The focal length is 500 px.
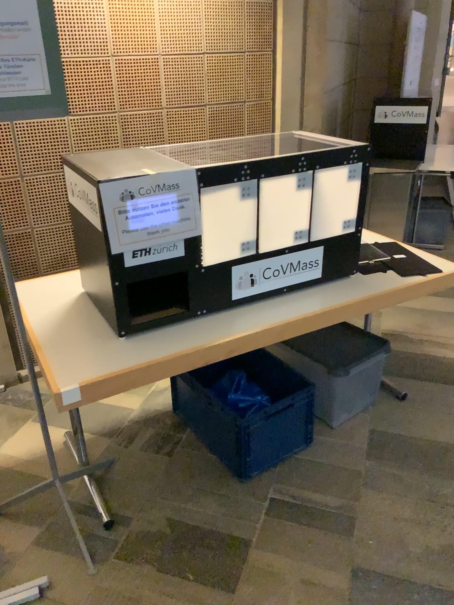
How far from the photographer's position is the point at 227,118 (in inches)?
111

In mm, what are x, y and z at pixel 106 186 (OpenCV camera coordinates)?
(-346, -316, 1456)

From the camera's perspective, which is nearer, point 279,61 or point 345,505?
point 345,505

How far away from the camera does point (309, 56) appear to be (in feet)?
9.72

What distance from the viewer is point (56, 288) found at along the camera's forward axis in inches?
78.6

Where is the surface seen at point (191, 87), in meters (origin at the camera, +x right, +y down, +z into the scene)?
(-0.18, -1.10, 2.66)

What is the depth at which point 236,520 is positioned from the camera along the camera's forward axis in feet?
6.13

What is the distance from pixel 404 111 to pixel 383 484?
10.5 feet

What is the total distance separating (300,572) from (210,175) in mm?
1341

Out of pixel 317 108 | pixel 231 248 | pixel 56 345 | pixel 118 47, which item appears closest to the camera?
pixel 56 345

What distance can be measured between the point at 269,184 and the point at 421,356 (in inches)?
64.4

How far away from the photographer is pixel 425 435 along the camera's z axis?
7.34 ft

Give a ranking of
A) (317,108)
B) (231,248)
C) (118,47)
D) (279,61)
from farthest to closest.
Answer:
(317,108) > (279,61) > (118,47) > (231,248)

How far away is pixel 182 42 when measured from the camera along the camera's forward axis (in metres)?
2.55

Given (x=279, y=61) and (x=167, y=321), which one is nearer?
(x=167, y=321)

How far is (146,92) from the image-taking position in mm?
2545

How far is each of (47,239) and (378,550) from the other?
201 cm

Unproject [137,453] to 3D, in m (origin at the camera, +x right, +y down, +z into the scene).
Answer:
(-0.39, 0.69, 2.19)

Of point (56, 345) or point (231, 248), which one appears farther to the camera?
point (231, 248)

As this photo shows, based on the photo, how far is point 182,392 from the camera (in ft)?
7.66

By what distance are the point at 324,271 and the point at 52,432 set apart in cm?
141

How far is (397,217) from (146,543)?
3.21 metres

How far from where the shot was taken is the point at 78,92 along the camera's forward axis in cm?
238
